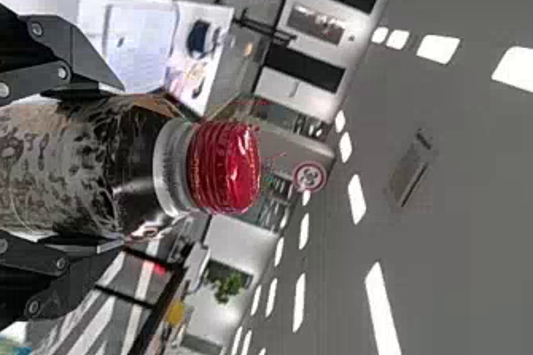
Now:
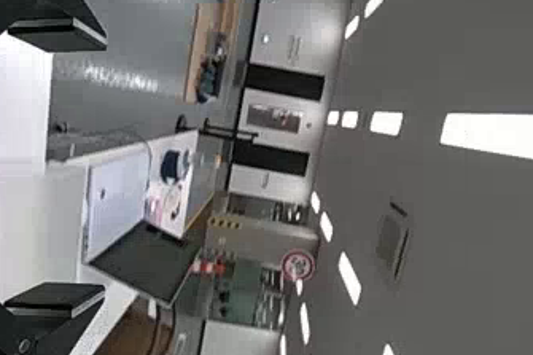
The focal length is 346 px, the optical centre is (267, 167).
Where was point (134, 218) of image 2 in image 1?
[152, 81]
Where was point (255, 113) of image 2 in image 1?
[297, 16]
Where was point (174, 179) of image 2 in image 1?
[200, 53]
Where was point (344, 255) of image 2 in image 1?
[356, 177]
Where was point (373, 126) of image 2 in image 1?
[421, 50]
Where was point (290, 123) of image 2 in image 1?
[332, 33]
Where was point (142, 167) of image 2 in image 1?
[167, 26]
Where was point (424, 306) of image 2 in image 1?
[422, 236]
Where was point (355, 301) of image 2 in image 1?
[356, 220]
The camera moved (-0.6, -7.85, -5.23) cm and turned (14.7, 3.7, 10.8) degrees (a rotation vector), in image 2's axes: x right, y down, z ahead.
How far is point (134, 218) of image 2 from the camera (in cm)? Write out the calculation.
In image 1: (152, 81)
Lens distortion: small
Corrected for the turn = (152, 81) rotated by (-14.7, -3.7, -10.8) degrees = (124, 195)
Shift in y = 195 − 218 = -23 px
Pixels from centre = 195 − 167 = 28 px
Depth = (focal length × move down − pixels from centre × move ahead) / shift = (346 × (-7.85) − 28 × (-5.23)) / (-23) = (-2716.1 − (-146.44)) / (-23) = -2569.66 / (-23) = 111.7 cm
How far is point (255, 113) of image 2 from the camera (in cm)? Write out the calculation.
In image 1: (297, 16)
Lens distortion: small
Corrected for the turn = (297, 16) rotated by (-14.7, -3.7, -10.8) degrees = (255, 112)
Shift in y = 112 − 113 = -1 px, too small to triangulate
Estimated depth ≈ 1033.5 cm
